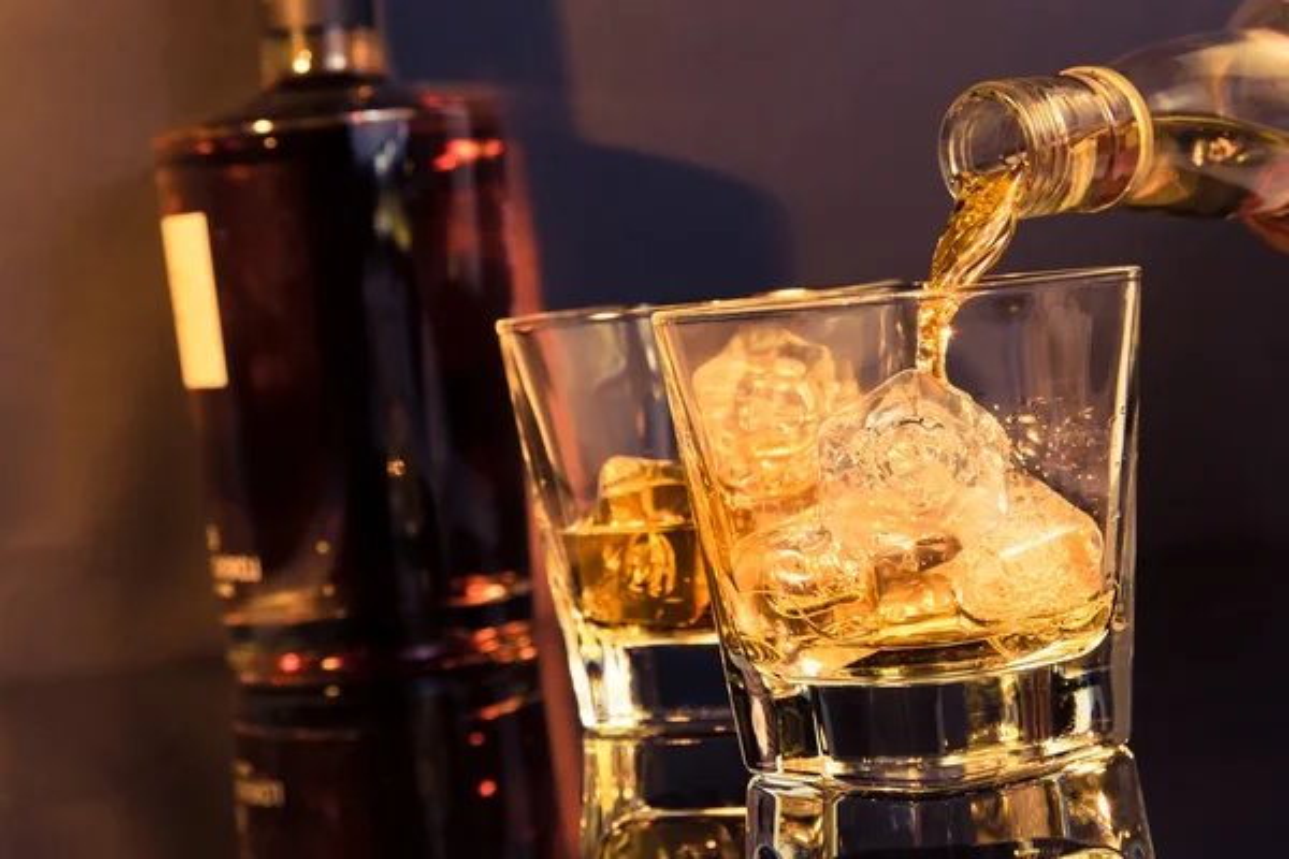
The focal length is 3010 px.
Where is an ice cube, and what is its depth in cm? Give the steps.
Pixel: (911, 464)
Edge pixels: (823, 490), (1006, 439)
Size in pixels = √((1006 - 823)² + (490 - 439)²) = 190 px
Actual size ≈ 3.4 cm
Depth = focal length · actual size / size in pixels = 3010 · 3.4 / 190 = 53.9 cm
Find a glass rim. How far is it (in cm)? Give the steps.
Pixel: (896, 293)
Edge pixels: (652, 314), (1137, 271)
Size in pixels = √((1137 - 652)² + (314 - 271)²) = 487 px
Actual size ≈ 8.8 cm
Depth = focal length · actual size / size in pixels = 3010 · 8.8 / 487 = 54.4 cm
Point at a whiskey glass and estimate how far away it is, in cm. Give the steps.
Pixel: (916, 522)
Edge pixels: (894, 290), (946, 789)
Size in pixels = √((946 - 894)² + (789 - 290)²) = 502 px
Actual size ≈ 9.1 cm
Depth = focal length · actual size / size in pixels = 3010 · 9.1 / 502 = 54.6 cm
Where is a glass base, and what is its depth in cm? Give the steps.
Pixel: (933, 724)
Edge pixels: (744, 737), (1126, 707)
Size in pixels = √((1126 - 744)² + (737 - 707)²) = 383 px
Actual size ≈ 7.0 cm
Depth = focal length · actual size / size in pixels = 3010 · 7.0 / 383 = 55.0 cm
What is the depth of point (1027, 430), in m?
0.547
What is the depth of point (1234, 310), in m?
0.781
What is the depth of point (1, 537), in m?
0.787
